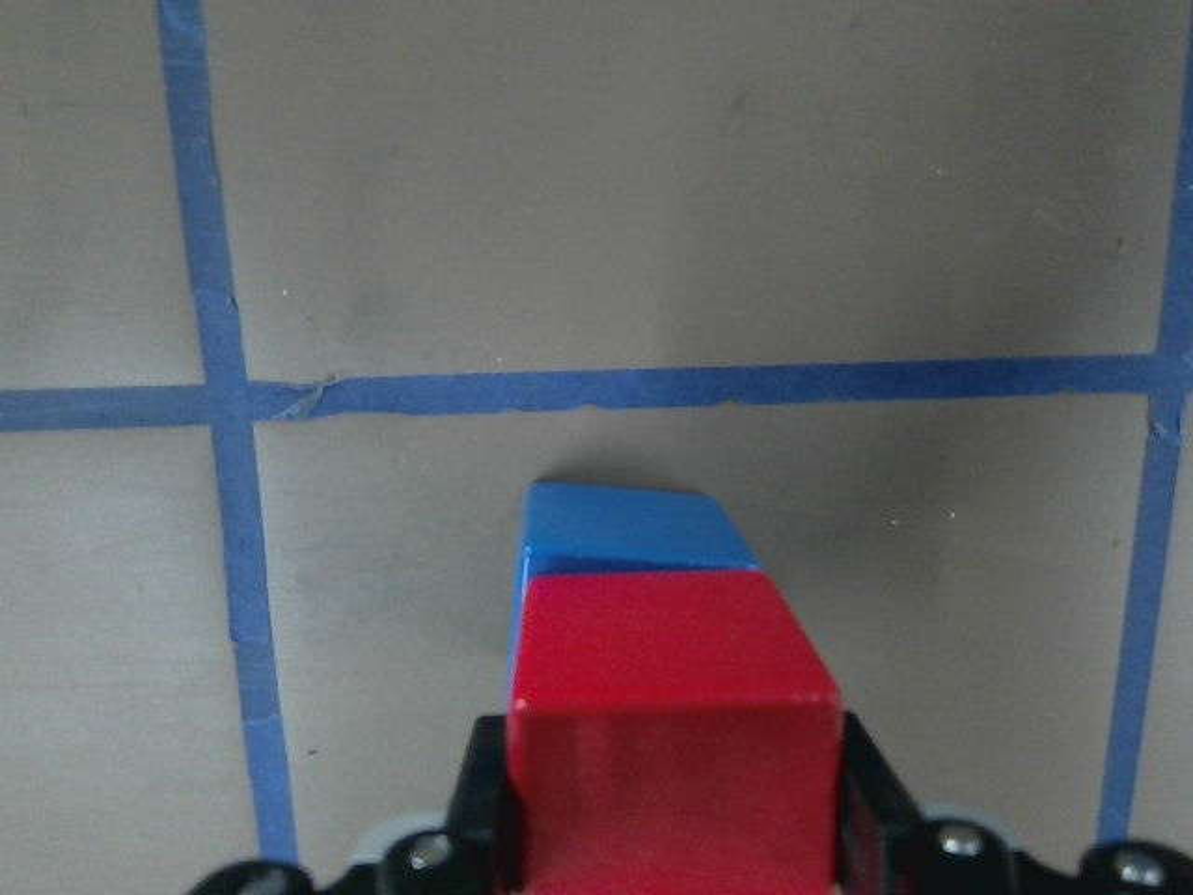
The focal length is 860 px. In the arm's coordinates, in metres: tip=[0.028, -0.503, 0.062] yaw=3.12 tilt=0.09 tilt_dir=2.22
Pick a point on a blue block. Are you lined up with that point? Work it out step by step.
Blue block: pixel (582, 530)
Going straight down, the gripper lands at: (665, 765)
Error right in the image ~ -0.014 m
Error up in the image ~ 0.037 m
Image right, in the arm's axes = (cos(yaw), sin(yaw)) = (cos(3.12), sin(3.12)) = (-1.000, 0.022)
Image up, in the arm's axes = (-sin(yaw), cos(yaw)) = (-0.022, -1.000)
Move = error right * image right + error up * image up = -0.014 * (-1.000, 0.022) + 0.037 * (-0.022, -1.000) = (0.013, -0.037) m
Target = tip + move = (0.028, -0.503) + (0.013, -0.037) = (0.041, -0.540) m
Length of the move = sqrt(0.013**2 + (-0.037)**2) = 0.039 m
Lined up (within 0.02 m)? 0.039 >= 0.02, so no
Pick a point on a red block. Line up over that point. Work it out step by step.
Red block: pixel (673, 735)
Going straight down, the gripper lands at: (665, 765)
Error right in the image ~ -0.002 m
Error up in the image ~ 0.023 m
Image right, in the arm's axes = (cos(yaw), sin(yaw)) = (cos(3.12), sin(3.12)) = (-1.000, 0.022)
Image up, in the arm's axes = (-sin(yaw), cos(yaw)) = (-0.022, -1.000)
Move = error right * image right + error up * image up = -0.002 * (-1.000, 0.022) + 0.023 * (-0.022, -1.000) = (0.001, -0.023) m
Target = tip + move = (0.028, -0.503) + (0.001, -0.023) = (0.029, -0.526) m
Length of the move = sqrt(0.001**2 + (-0.023)**2) = 0.023 m
Lined up before the move (within 0.02 m)? 0.023 >= 0.02, so no
